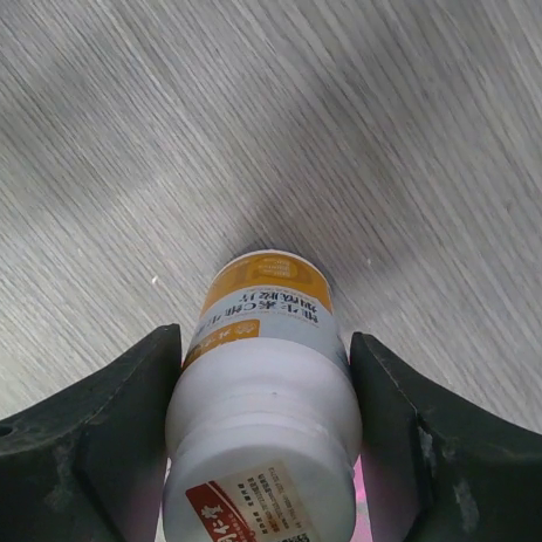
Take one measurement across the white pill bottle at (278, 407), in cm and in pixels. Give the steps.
Real span ≈ 4.4 cm
Edge pixels: (170, 403), (359, 411)
Span in the image = √((359 - 170)² + (411 - 403)²) = 189 px
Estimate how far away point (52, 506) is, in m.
0.06
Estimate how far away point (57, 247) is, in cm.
20.6
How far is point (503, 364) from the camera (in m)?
0.20
